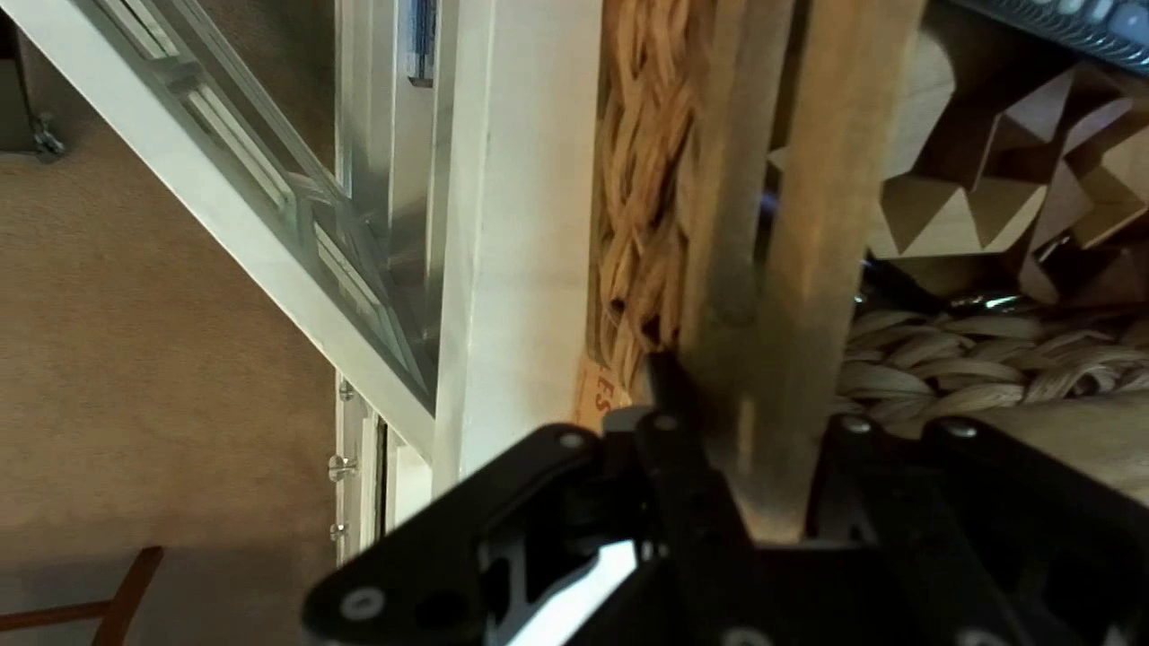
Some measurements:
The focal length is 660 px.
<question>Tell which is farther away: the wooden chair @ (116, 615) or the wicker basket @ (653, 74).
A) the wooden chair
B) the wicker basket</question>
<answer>A) the wooden chair</answer>
